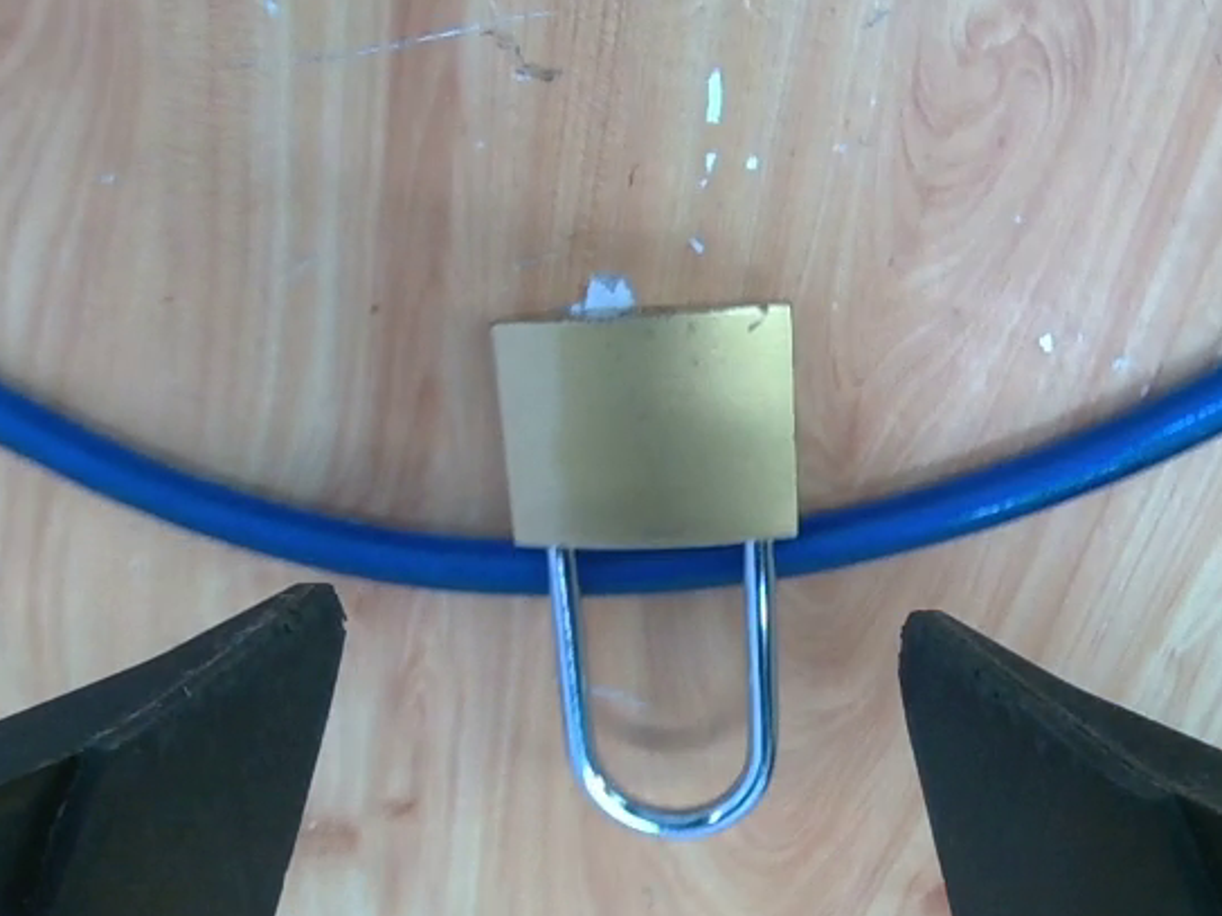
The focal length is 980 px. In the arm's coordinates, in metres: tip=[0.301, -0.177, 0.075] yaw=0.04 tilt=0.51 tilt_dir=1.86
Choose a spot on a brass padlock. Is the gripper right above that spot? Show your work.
Brass padlock: at (649, 401)
Spot straight below the gripper: (651, 512)
Offset right in the picture ≈ -0.001 m
Offset up in the picture ≈ 0.021 m
Picture right, in the arm's axes = (cos(yaw), sin(yaw)) = (cos(0.04), sin(0.04)) = (0.999, 0.040)
Picture up, in the arm's axes = (-sin(yaw), cos(yaw)) = (-0.040, 0.999)
Move = offset right * picture right + offset up * picture up = -0.001 * (0.999, 0.040) + 0.021 * (-0.040, 0.999) = (-0.002, 0.021) m
New position = tip + move = (0.301, -0.177) + (-0.002, 0.021) = (0.299, -0.156) m
Length of the move = sqrt((-0.002)^2 + 0.021^2) = 0.021 m
Lined up (within 0.02 m)? 0.021 >= 0.02, so no
